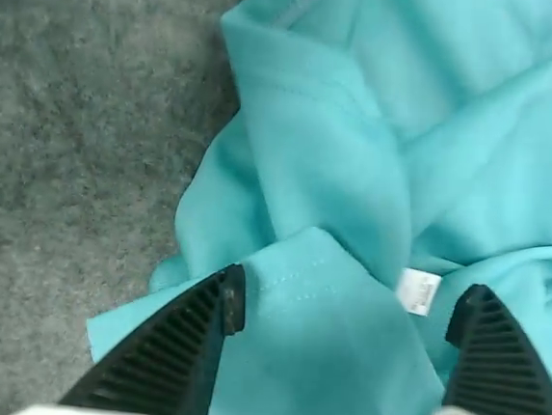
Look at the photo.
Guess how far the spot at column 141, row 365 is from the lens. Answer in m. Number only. 0.090
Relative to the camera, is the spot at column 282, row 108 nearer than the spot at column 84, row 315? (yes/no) yes
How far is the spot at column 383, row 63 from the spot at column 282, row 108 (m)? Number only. 0.050
